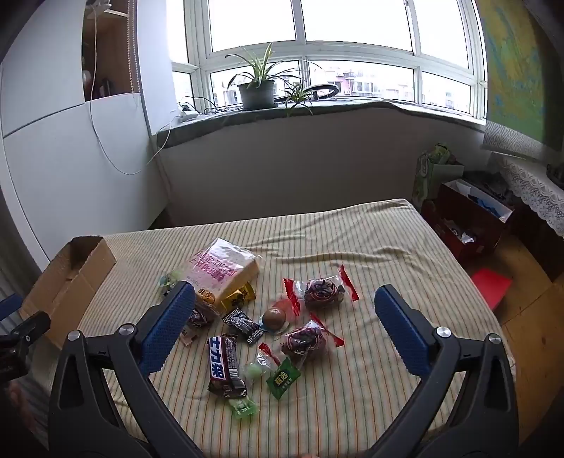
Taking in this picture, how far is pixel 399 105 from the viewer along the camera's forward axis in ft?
2.26

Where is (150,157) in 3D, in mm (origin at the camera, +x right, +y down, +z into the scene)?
(-542, -268, 742)

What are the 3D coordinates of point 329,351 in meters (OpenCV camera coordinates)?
(0.051, 0.141, 0.205)

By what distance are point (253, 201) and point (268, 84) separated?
1.571ft

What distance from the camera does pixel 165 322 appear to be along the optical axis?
7.4 cm

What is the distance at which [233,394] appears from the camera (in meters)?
0.16

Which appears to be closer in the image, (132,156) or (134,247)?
(134,247)

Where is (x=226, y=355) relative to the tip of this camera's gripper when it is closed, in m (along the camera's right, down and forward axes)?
(-0.060, 0.104, 0.064)

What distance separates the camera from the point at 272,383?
172 mm

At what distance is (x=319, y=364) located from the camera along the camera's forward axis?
193mm

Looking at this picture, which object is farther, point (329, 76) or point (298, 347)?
point (329, 76)

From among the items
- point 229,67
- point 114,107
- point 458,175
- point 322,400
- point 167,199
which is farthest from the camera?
point 229,67

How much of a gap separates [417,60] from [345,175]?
132.0 centimetres

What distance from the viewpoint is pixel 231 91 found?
1299 mm

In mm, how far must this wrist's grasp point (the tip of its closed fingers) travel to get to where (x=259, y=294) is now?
173

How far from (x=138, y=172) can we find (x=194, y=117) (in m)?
0.51

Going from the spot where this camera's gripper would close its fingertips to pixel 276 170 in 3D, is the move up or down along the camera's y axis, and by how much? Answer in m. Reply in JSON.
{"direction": "up", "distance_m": 0.233}

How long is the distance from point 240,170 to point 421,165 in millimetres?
742

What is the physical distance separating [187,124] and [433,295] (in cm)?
89.7

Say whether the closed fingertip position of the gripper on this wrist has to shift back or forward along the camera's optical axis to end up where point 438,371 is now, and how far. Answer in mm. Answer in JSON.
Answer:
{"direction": "back", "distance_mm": 88}

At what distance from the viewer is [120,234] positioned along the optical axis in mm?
450

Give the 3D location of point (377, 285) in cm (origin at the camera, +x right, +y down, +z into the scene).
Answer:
(13.2, 8.7, 27.5)

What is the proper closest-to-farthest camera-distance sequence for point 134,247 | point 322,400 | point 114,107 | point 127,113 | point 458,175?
point 322,400 → point 134,247 → point 114,107 → point 127,113 → point 458,175

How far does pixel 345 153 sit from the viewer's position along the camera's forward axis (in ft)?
2.50

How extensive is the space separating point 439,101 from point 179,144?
189.7 centimetres

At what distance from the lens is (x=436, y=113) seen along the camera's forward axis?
65.5 cm

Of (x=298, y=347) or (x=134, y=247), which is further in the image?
(x=134, y=247)
